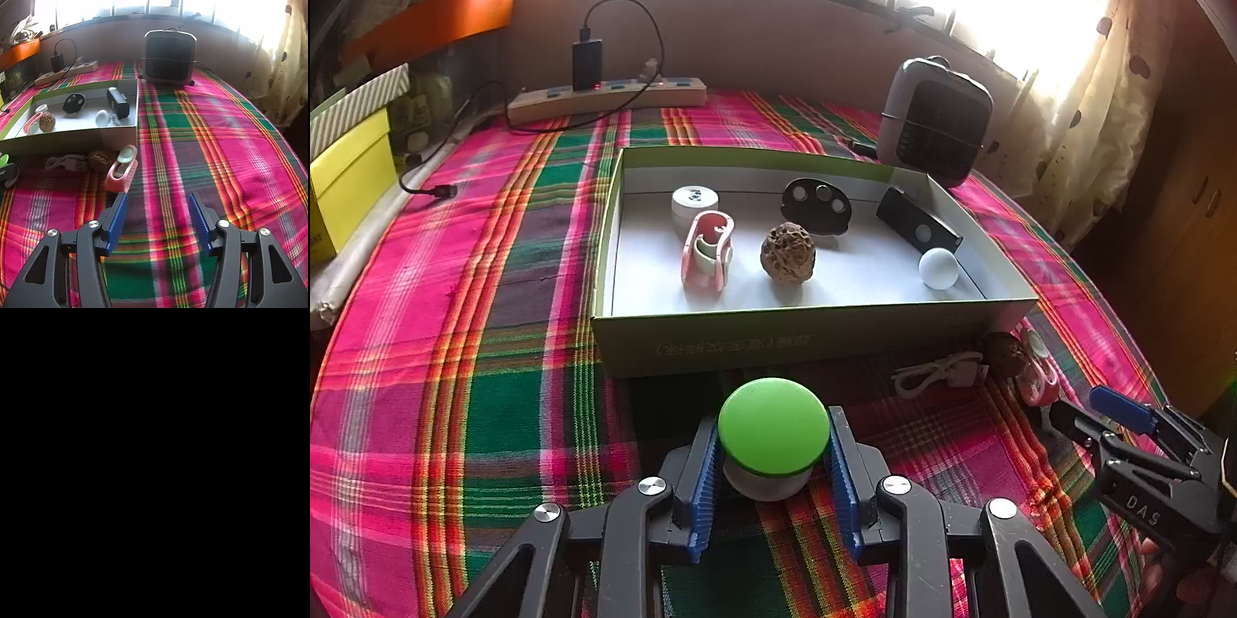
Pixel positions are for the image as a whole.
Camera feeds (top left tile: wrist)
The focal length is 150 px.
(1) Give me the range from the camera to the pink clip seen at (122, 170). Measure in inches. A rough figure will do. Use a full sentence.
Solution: The pink clip seen at (122, 170) sits 5 inches from the camera.
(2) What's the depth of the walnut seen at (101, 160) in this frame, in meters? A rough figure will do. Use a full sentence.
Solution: In camera coordinates, the walnut seen at (101, 160) has a depth of 0.14 meters.
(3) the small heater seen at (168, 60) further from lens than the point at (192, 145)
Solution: Yep.
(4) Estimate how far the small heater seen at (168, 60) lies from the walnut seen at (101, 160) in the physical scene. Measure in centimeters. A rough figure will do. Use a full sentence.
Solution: The vector from the walnut seen at (101, 160) to the small heater seen at (168, 60) has a length of 26 centimeters.
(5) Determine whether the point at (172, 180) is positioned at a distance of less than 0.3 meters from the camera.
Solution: Yep.
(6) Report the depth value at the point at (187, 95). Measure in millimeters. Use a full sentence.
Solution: The point at (187, 95) has a depth from the camera of 282 millimeters.
